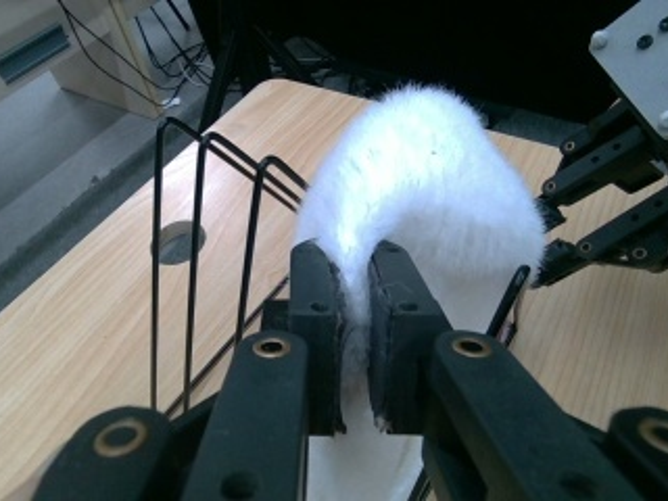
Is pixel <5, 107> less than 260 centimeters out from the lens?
Yes
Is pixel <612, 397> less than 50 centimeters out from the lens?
Yes
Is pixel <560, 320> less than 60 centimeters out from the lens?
Yes
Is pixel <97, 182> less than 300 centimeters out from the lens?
Yes
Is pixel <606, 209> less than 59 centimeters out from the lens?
Yes
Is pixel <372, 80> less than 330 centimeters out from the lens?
Yes
